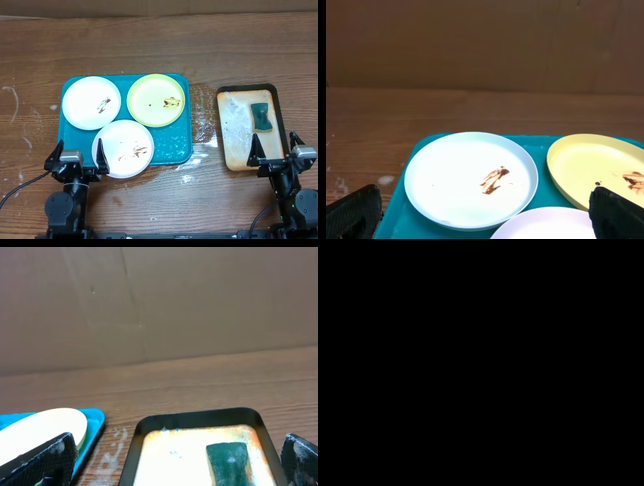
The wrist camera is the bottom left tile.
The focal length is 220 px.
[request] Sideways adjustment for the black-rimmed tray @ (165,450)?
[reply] left: 18 mm
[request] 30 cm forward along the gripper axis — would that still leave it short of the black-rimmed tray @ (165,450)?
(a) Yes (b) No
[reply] (b)
